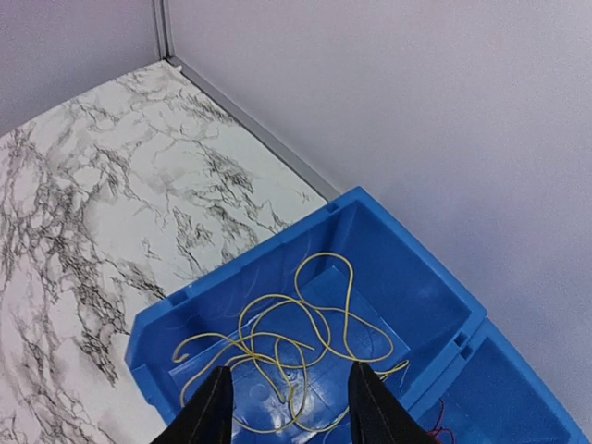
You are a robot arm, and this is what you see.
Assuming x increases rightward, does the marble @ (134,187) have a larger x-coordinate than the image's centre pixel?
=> no
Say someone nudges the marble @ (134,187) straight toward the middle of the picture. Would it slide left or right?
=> right
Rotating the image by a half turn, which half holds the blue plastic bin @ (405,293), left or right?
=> left
